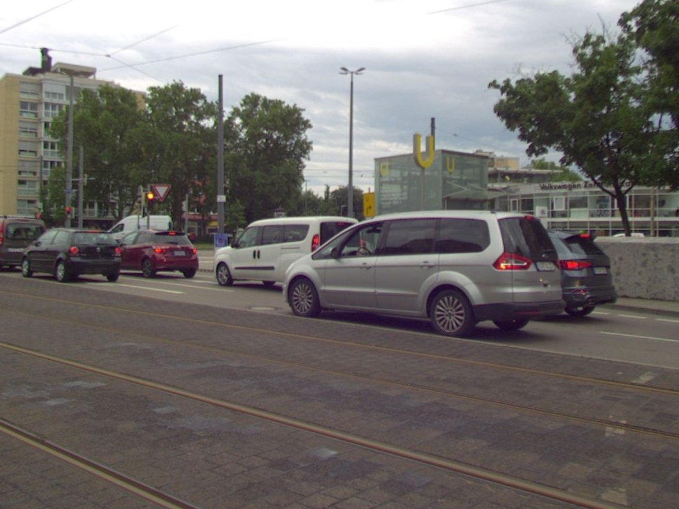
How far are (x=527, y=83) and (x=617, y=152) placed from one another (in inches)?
247

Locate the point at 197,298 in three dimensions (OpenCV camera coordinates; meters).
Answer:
(-3.00, 0.90, 14.34)

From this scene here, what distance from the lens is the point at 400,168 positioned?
2547 cm

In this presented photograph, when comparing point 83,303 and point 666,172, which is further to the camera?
point 666,172

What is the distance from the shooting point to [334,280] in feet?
34.8

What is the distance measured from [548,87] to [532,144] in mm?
4055

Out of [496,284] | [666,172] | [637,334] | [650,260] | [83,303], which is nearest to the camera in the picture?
[496,284]

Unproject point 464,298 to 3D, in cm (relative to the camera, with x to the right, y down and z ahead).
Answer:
(166, 55, 912)

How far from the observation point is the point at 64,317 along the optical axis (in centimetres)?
1053

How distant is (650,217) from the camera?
68031mm

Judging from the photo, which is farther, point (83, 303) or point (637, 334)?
point (83, 303)

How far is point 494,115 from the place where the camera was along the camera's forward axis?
3516 cm

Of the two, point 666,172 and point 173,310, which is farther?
point 666,172

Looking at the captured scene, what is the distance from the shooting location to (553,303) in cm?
880

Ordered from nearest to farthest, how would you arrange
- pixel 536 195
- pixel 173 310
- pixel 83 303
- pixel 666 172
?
pixel 173 310, pixel 83 303, pixel 666 172, pixel 536 195

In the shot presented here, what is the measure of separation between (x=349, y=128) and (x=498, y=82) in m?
21.8

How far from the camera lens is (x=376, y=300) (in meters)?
10.1

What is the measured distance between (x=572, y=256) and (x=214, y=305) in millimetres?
6096

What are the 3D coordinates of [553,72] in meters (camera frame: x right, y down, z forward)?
(10.98, -9.13, 34.66)

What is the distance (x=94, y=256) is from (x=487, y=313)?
40.8 ft

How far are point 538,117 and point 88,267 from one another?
24.4 metres

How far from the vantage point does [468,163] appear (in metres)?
25.4

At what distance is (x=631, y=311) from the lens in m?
13.9
